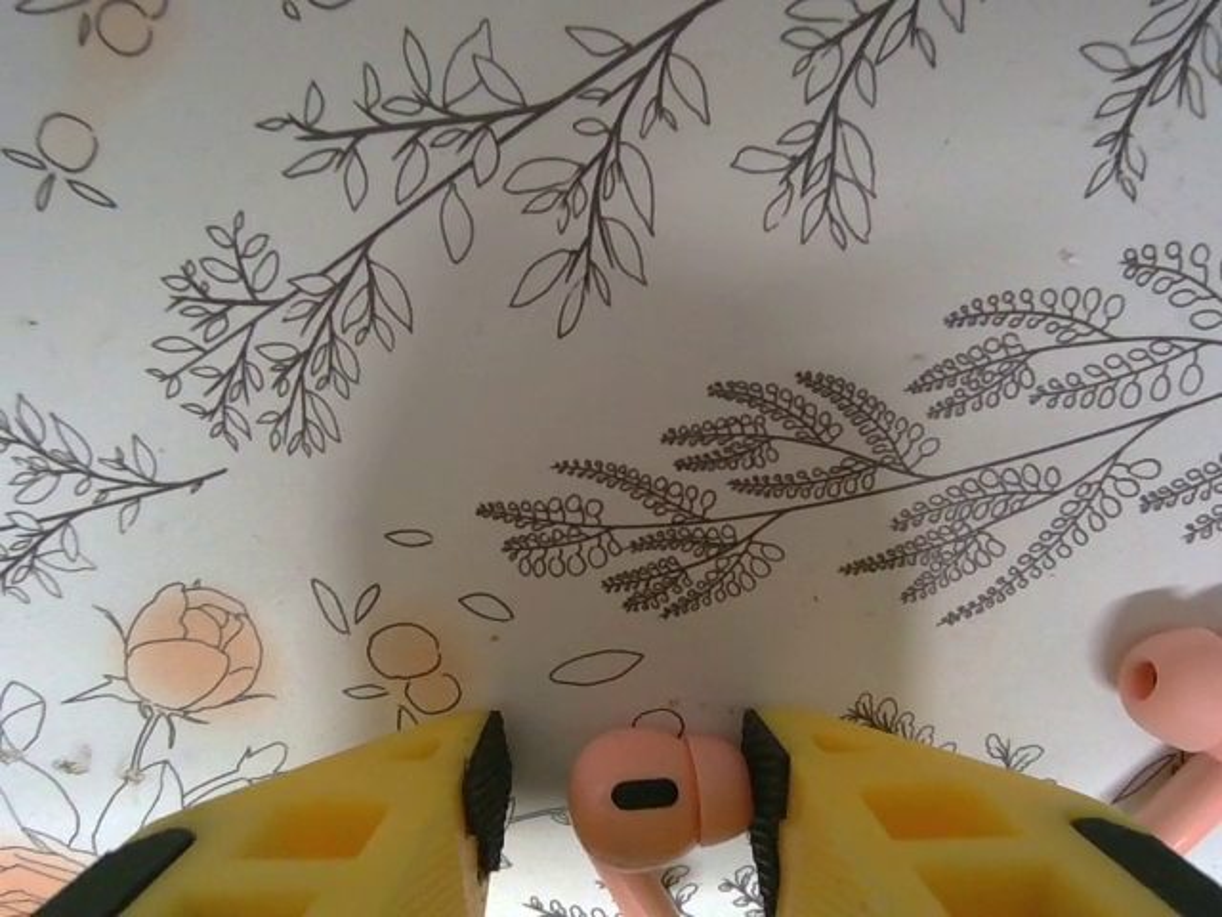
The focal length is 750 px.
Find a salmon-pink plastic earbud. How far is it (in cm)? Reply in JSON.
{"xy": [652, 793], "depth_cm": 8.6}
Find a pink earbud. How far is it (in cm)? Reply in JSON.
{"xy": [1173, 669], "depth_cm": 8.0}
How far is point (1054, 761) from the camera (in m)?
0.09
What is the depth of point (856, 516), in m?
0.08
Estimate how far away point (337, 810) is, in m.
0.07
